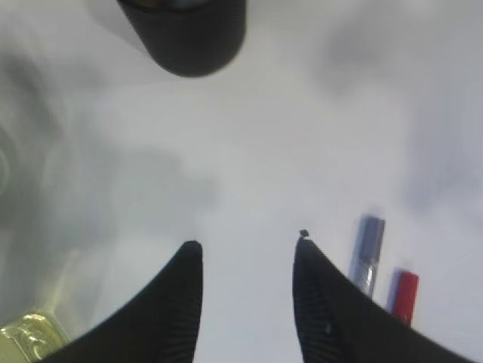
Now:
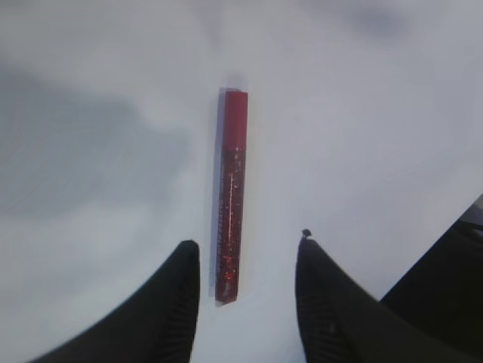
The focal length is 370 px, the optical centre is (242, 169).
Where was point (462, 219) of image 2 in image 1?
out of view
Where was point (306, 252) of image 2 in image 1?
on the gripper
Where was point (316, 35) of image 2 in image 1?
[469, 236]
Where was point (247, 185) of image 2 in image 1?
hidden
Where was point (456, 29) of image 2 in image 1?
out of view
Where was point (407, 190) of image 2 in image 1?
out of view
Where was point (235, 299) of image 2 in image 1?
out of view
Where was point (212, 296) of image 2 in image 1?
out of view
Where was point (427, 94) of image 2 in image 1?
out of view
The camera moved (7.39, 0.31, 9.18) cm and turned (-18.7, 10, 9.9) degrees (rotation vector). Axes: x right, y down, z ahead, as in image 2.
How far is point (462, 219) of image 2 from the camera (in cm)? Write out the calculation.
Same point in image 1: out of view, so can't triangulate
Depth by eye ~ 27.0 cm
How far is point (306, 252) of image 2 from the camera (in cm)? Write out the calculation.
Same point in image 1: it moves with the camera, so can't triangulate
Depth by eye ~ 10.8 cm
